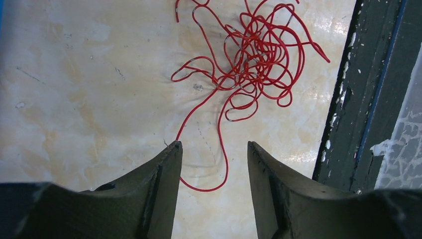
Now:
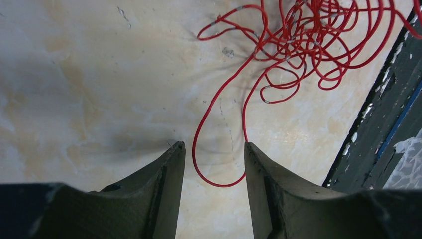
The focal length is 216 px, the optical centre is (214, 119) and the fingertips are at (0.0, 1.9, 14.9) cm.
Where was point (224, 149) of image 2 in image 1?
[207, 163]
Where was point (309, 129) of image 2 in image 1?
[281, 141]
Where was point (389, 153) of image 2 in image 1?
[368, 156]
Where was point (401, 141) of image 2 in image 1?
[376, 144]
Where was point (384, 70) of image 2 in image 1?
[338, 84]
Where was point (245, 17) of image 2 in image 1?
[202, 62]
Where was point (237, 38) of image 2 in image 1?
[202, 76]
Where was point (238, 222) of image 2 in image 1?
[232, 229]
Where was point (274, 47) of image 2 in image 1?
[232, 79]
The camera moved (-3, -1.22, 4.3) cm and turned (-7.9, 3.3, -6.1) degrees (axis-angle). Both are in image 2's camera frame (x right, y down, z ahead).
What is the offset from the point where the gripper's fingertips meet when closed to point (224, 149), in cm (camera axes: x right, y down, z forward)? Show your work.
Match in image 1: (207, 163)
Lens distortion: small
With the camera's turn undone = (207, 163) rotated by (7.9, -3.3, 6.1) degrees = (192, 131)
Disparity in x = 192 - 224 = -32 px
Pixels from centre = 192 - 214 = -22 px
Depth = (focal length · move right - pixels from centre · move ahead) / disparity = (216 · (-3) - (-22) · 4.3) / (-32) = (-648 - (-94.6)) / (-32) = -553.4 / (-32) = 17.3 cm
Right of the camera = (x - centre x) · depth / focal length = (224 - 214) · 17.3 / 216 = 0.8 cm
Down from the camera = (y - centre y) · depth / focal length = (149 - 119) · 17.3 / 216 = 2.4 cm
Offset = (right, down, depth) - fingertips = (0.8, 2.4, 17.3) - (0.0, 1.9, 14.9) = (0.8, 0.5, 2.4) cm
Is that point where the fingertips would close? no
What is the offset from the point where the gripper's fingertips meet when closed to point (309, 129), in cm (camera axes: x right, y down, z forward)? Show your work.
Match in image 1: (281, 141)
Lens distortion: small
With the camera's turn undone = (281, 141) rotated by (7.9, -3.3, 6.1) degrees = (266, 117)
Disparity in x = 266 - 309 = -43 px
Pixels from centre = 266 - 214 = 52 px
Depth = (focal length · move right - pixels from centre · move ahead) / disparity = (216 · (-3) - 52 · 4.3) / (-43) = (-648 - 223.6) / (-43) = -871.6 / (-43) = 20.3 cm
Right of the camera = (x - centre x) · depth / focal length = (309 - 214) · 20.3 / 216 = 8.9 cm
Down from the camera = (y - centre y) · depth / focal length = (129 - 119) · 20.3 / 216 = 0.9 cm
Offset = (right, down, depth) - fingertips = (8.9, 0.9, 20.3) - (0.0, 1.9, 14.9) = (8.9, -1.0, 5.4) cm
Is that point where the fingertips would close? no
